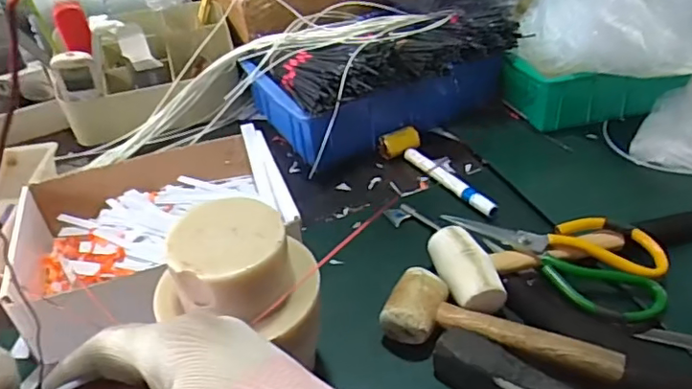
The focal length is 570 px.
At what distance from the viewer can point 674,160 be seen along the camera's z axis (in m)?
0.642

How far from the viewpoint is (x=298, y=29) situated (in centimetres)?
74.5

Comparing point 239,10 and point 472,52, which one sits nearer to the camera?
point 472,52

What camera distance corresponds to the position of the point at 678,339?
1.505 feet

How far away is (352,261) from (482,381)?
0.187 meters

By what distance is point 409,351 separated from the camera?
46.8 centimetres

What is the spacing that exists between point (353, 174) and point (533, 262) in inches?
9.86

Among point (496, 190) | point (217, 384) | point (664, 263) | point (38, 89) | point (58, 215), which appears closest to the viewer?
point (217, 384)

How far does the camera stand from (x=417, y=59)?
0.634m

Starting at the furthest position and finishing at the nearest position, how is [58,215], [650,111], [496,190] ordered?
[650,111] → [496,190] → [58,215]

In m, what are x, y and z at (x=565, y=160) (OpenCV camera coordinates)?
(0.268, -0.041, 0.697)

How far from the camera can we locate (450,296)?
19.19 inches

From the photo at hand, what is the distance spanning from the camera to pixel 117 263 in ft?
1.683

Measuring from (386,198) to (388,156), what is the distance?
0.252ft

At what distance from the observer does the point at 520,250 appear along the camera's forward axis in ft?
1.679

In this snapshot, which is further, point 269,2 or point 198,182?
point 269,2

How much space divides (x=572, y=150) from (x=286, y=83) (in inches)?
13.98

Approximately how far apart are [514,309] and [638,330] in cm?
10.0

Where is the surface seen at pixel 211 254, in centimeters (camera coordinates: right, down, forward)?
(-8.4, 3.8, 35.9)

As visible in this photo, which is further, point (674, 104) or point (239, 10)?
point (239, 10)

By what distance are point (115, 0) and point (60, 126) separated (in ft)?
0.663

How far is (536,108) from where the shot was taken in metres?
0.709

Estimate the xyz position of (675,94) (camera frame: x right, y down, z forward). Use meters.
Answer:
(0.397, -0.121, 0.691)
